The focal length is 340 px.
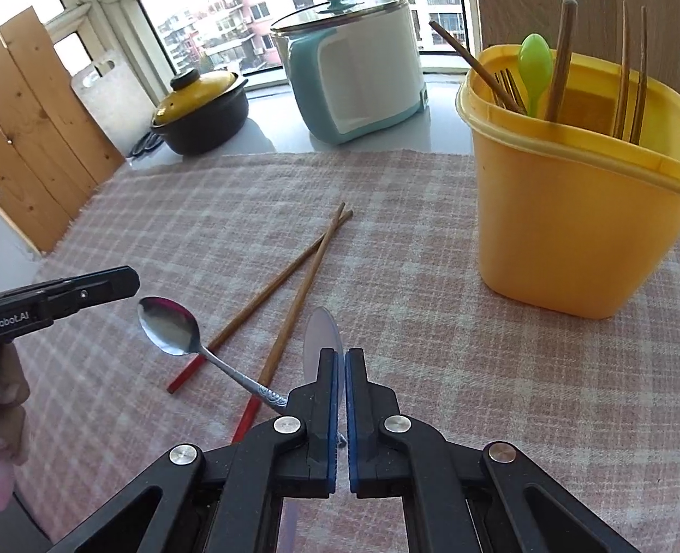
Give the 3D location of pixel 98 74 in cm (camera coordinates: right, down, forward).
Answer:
(-49.8, -41.2, 46.0)

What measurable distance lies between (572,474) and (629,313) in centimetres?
12.3

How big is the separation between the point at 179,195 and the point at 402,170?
28.9cm

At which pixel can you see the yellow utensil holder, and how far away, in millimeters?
(582, 214), 120 millimeters

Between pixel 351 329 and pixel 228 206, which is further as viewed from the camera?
pixel 228 206

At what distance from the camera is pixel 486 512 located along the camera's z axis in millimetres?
56

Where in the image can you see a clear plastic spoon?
(321,334)

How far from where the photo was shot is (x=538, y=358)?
0.603ft

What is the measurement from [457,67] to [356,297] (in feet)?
1.34

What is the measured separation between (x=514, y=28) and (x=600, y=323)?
329 millimetres

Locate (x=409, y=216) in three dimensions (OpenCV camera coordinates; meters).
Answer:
(0.059, -0.051, 0.279)

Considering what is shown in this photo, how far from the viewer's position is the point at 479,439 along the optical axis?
16.8 centimetres

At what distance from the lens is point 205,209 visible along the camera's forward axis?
365 millimetres

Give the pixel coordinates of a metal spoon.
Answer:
[171,326]

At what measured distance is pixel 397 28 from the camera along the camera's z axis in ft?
0.92

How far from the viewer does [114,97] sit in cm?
51.1

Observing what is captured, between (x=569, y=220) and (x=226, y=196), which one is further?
(x=226, y=196)

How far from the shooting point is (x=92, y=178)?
20.54 inches

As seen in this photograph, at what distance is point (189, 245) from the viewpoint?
335 millimetres

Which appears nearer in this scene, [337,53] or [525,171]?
[525,171]
